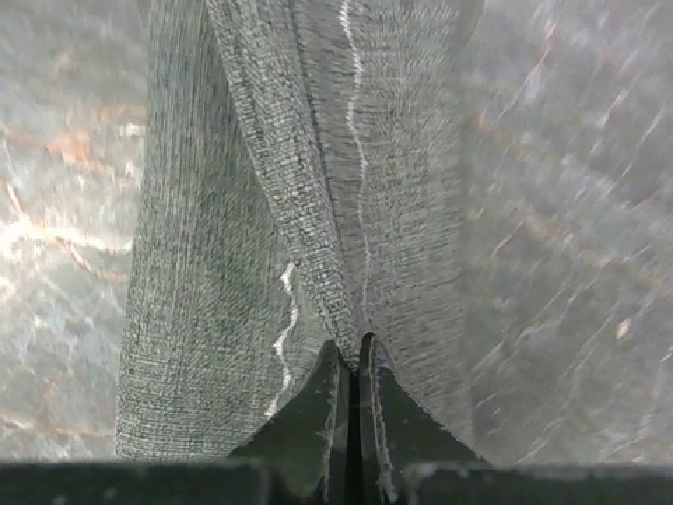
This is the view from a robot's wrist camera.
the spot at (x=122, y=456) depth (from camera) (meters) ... 0.176
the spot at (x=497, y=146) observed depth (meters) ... 0.193
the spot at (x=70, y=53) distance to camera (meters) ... 0.178
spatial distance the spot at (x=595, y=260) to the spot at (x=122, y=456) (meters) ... 0.160
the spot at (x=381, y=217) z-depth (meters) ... 0.183
